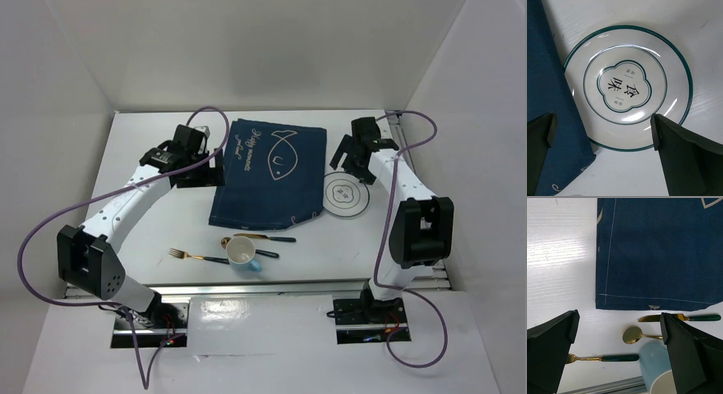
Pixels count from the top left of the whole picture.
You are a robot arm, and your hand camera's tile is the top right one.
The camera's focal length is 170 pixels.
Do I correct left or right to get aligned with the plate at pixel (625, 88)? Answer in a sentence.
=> To reach the plate at pixel (625, 88), the hand has to go right.
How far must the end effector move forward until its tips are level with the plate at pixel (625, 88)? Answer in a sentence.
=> The gripper's remaining advance to be level with the plate at pixel (625, 88) is 8.6 cm.
